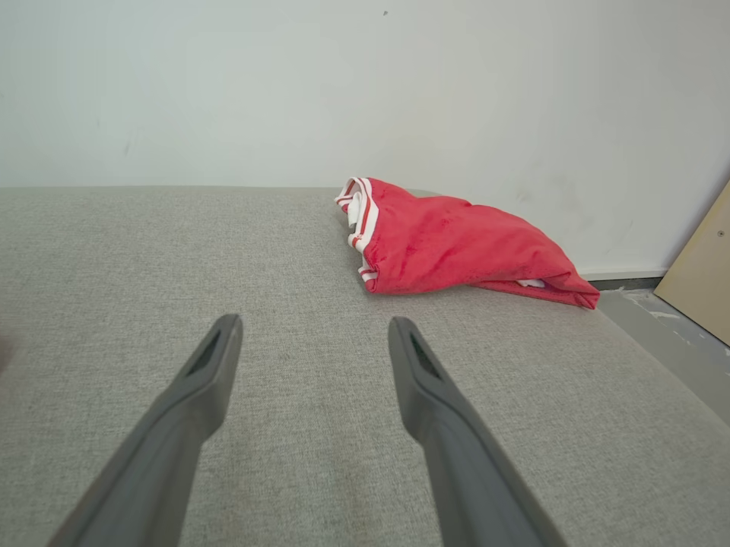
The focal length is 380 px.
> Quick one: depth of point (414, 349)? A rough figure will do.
95 mm
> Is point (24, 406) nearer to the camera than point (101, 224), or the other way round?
Point (24, 406)
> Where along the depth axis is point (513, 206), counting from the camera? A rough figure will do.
792 mm
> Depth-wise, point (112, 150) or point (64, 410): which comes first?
Point (64, 410)
